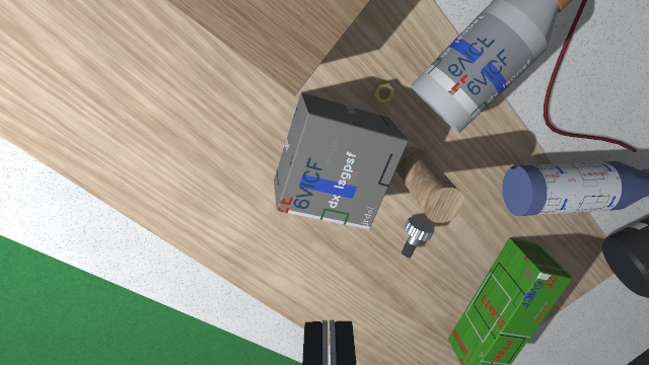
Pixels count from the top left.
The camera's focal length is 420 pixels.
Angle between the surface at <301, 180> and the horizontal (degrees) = 0
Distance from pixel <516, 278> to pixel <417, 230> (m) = 0.129
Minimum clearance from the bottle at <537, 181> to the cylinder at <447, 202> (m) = 0.086
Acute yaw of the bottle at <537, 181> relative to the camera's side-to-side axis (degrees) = 1
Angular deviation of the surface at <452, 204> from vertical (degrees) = 90
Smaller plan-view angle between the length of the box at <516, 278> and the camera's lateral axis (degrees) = 71
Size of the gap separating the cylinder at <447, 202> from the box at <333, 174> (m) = 0.022
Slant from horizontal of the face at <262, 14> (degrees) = 0
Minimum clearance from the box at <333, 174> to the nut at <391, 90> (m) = 0.012
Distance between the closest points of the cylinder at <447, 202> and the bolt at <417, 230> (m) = 0.043
